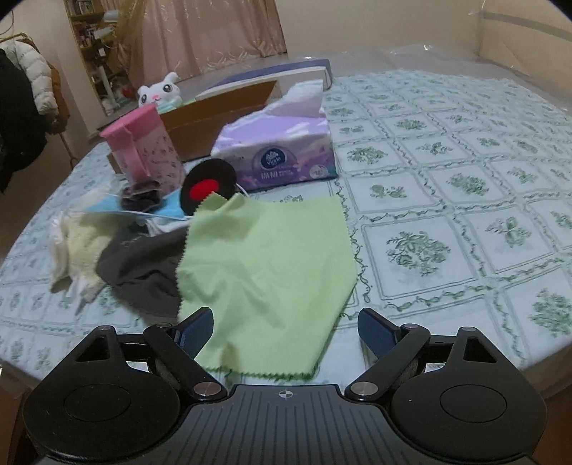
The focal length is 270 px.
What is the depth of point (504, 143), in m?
0.29
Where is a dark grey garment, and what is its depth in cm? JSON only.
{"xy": [138, 265], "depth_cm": 21.2}
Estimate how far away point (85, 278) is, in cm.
25.2
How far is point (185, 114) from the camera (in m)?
0.57
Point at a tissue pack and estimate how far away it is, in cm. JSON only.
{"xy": [281, 144], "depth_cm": 27.0}
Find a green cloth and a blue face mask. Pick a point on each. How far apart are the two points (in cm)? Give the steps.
Green cloth: at (272, 270), depth ≈ 22.0 cm
Blue face mask: at (169, 209), depth ≈ 30.3 cm
Gap in the image plane ≈ 14.6 cm
Depth gap = 30.3 − 22.0 = 8.3 cm
Total distance = √(gap in the image plane² + depth gap²) = √(14.6² + 8.3²) = 16.8 cm
